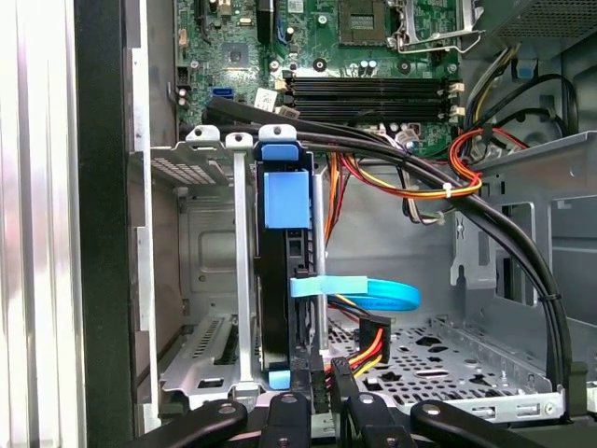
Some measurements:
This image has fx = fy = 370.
Work out how far the spot at pixel (227, 166) is from the camera's viewpoint.
A) 7.8 centimeters
B) 4.6 centimeters
C) 13.2 centimeters
D) 22.3 centimeters
D

Can you measure the spot at pixel (381, 211) to the spot at pixel (340, 98)?
A) 7.1 centimeters
B) 15.9 centimeters
C) 10.6 centimeters
D) 23.9 centimeters
C

Let me know whether the spot at pixel (340, 98) is farther from the camera than 60 centimeters.
A) No
B) Yes
A

